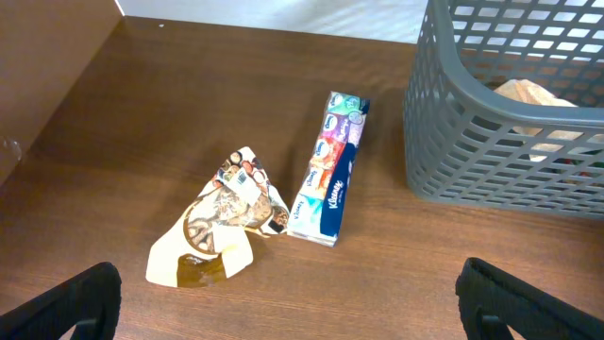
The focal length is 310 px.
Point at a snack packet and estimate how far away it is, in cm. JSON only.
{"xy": [200, 253], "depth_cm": 42.3}
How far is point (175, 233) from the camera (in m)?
0.417
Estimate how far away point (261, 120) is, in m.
0.590
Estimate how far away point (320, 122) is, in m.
0.587
